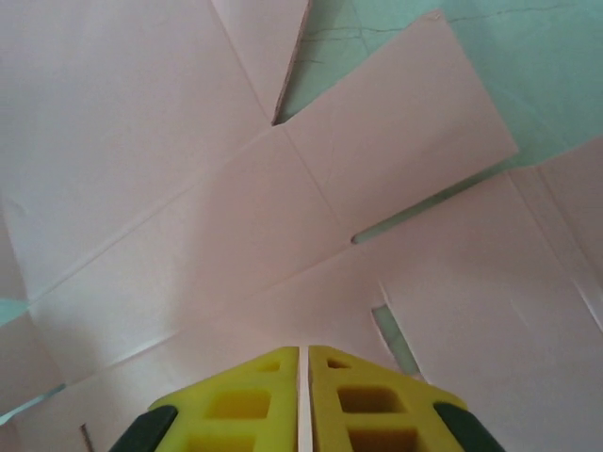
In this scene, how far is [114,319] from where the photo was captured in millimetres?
147

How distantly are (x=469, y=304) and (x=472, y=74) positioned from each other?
5.5 centimetres

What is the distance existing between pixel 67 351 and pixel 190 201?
0.098 m

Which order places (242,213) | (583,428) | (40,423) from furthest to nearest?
(40,423)
(242,213)
(583,428)

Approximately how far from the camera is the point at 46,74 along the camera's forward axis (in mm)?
153

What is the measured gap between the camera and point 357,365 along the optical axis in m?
0.078

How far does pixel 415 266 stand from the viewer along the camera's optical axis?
0.313ft

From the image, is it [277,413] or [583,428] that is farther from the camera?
[583,428]

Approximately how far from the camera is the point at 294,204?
0.109 meters

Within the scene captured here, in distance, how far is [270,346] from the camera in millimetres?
116

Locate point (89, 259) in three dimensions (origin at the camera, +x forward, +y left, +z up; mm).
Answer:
(151, 85, -13)

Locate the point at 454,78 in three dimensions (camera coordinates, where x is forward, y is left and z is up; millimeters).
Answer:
(88, -38, 36)

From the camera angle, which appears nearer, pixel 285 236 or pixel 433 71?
pixel 433 71

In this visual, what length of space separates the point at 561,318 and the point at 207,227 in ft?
0.328

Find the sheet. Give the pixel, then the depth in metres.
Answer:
[188,188], 0.125 metres

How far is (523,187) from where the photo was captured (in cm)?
8.4

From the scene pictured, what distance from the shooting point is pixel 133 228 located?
138 mm

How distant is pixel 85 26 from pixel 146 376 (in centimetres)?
13.7
